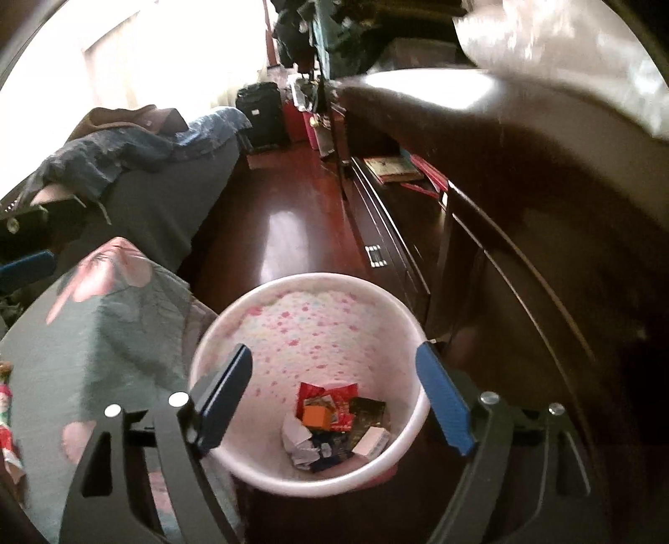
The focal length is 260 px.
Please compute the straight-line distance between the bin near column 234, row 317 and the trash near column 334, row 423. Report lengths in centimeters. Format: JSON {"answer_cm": 23.1}
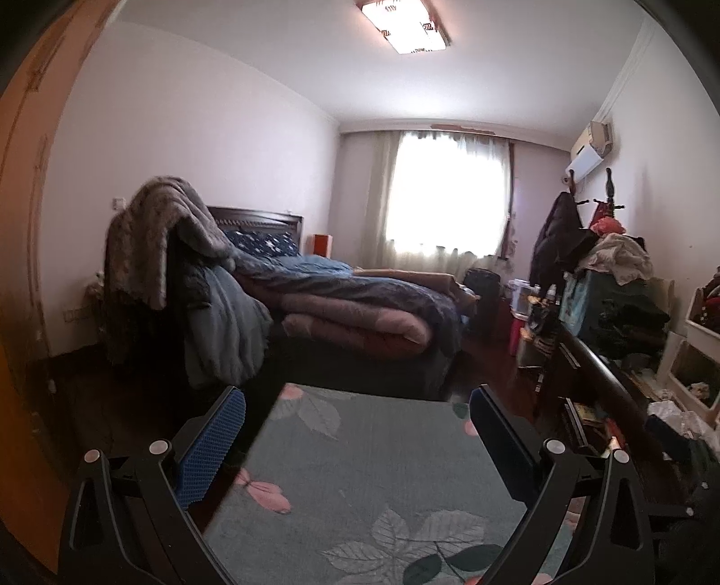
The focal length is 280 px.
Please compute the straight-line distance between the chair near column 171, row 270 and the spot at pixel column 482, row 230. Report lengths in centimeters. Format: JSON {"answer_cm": 325.6}
